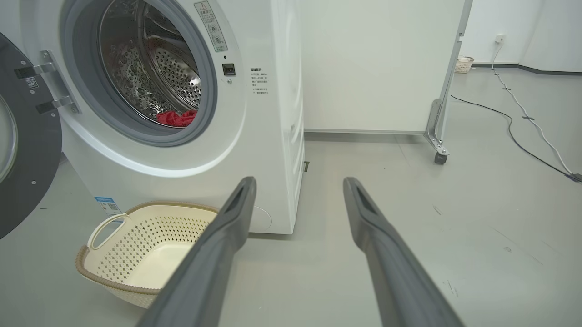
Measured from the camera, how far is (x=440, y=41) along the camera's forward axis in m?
0.799

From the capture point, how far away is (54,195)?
85.5 cm

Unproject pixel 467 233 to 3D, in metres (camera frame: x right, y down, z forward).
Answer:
(0.496, 0.146, 0.602)

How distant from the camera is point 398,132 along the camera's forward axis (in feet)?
3.271

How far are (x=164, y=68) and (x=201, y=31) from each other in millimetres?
484

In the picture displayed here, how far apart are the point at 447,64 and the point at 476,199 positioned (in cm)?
52.9

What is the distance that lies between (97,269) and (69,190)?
2.228 ft

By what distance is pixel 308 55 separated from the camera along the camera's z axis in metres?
0.879

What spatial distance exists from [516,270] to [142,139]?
92.1cm

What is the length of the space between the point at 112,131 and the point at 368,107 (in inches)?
35.39

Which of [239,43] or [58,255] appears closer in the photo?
[239,43]

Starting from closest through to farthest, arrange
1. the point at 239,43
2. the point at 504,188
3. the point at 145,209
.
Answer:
the point at 239,43, the point at 145,209, the point at 504,188

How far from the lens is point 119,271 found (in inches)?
20.29

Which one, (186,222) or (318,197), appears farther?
(318,197)

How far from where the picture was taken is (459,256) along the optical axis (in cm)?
54.4

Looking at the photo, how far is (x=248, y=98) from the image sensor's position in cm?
39.8

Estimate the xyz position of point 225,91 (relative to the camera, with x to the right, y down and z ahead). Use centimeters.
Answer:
(-12.0, -16.7, 41.4)

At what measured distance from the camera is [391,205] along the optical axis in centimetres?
71.5

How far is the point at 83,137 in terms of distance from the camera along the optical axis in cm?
50.0

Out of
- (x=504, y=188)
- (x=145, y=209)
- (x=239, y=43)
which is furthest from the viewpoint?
(x=504, y=188)

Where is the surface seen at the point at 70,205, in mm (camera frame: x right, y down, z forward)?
(-818, 92, 801)

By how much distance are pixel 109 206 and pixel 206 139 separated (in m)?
0.396
